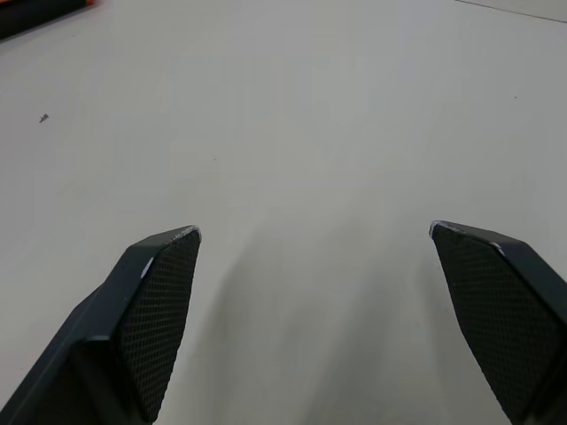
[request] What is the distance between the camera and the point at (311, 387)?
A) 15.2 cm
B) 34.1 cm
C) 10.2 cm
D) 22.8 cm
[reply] C
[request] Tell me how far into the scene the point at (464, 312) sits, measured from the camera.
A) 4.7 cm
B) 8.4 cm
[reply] B
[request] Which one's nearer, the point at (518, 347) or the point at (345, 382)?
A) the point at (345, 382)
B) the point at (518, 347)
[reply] B
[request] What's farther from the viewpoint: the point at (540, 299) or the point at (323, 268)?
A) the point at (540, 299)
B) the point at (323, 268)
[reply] B
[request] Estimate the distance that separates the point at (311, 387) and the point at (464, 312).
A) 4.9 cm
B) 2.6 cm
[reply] A
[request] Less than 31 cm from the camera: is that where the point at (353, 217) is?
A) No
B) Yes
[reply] B
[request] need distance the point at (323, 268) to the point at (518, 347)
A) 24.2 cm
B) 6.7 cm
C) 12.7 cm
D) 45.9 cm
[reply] B
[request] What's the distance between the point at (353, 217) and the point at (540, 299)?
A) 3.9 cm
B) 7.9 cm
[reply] B
